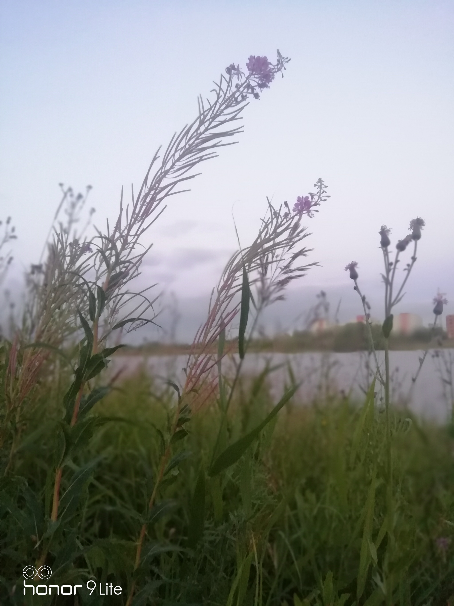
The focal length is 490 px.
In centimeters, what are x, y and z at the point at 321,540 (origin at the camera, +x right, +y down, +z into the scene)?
(21, 53, 111)

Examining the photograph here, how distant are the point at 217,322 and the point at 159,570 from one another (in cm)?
47

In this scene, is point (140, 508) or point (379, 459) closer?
point (379, 459)

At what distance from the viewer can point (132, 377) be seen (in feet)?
5.83

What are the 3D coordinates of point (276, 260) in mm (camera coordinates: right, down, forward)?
(94, -81, 937)

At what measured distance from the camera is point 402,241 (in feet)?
2.76

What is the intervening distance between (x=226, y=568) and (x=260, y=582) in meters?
0.10

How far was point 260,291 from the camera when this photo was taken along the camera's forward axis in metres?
0.94

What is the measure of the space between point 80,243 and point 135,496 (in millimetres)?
757

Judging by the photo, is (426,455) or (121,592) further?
(426,455)

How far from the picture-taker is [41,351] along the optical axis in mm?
921

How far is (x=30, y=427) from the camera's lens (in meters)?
1.26

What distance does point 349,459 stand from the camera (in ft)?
3.87

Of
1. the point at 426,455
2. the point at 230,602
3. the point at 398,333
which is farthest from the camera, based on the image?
the point at 426,455

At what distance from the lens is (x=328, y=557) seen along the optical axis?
1039 millimetres

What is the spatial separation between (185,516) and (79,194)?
805mm

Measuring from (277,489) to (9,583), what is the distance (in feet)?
2.00

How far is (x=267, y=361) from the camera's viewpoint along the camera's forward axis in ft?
3.78

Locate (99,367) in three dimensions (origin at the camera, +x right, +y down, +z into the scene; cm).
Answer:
(-19, 9, 73)

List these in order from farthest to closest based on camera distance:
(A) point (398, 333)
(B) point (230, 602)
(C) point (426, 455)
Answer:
(C) point (426, 455)
(A) point (398, 333)
(B) point (230, 602)

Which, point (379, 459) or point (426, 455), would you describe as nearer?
point (379, 459)

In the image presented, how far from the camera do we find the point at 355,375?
118 centimetres

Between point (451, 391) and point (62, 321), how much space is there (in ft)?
2.89
